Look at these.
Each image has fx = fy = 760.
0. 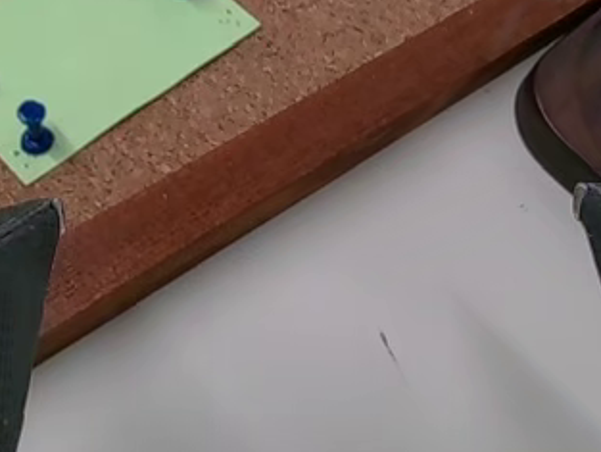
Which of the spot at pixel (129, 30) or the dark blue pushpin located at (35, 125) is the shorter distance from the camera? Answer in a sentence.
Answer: Between the spot at pixel (129, 30) and the dark blue pushpin located at (35, 125), the lens is nearest to the dark blue pushpin located at (35, 125).
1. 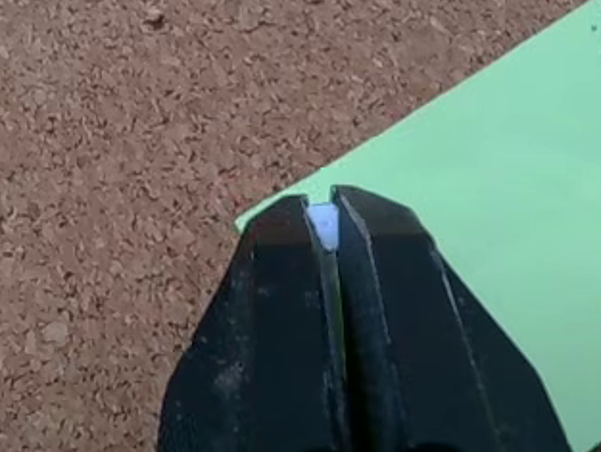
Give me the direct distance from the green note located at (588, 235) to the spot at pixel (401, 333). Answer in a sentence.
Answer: A straight line from the green note located at (588, 235) to the spot at pixel (401, 333) would be 1.9 inches long.
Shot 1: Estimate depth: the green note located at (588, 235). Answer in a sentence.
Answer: From the look of it, the green note located at (588, 235) is 4.2 inches from the camera.
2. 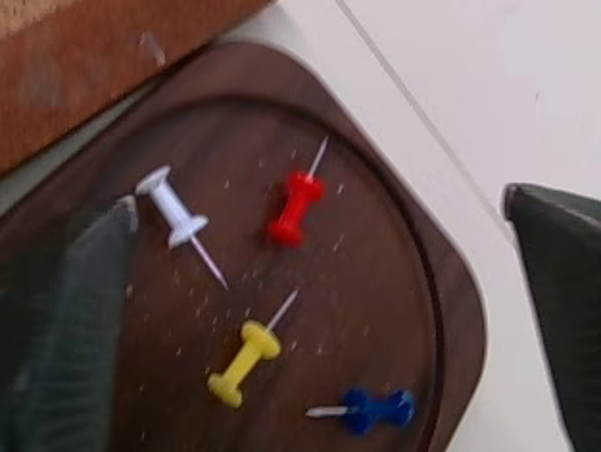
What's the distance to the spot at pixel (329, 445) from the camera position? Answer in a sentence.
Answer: From the viewpoint of this photo, the spot at pixel (329, 445) is 6.3 inches away.
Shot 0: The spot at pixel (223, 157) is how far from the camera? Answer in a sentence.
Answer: The spot at pixel (223, 157) appears at a camera distance of 7.1 inches.
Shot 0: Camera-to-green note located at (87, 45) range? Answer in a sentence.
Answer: Relative to the camera, the green note located at (87, 45) sits at a depth of 7.4 inches.
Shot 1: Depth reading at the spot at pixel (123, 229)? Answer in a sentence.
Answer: The estimated depth of the spot at pixel (123, 229) from the camera is 4.3 inches.
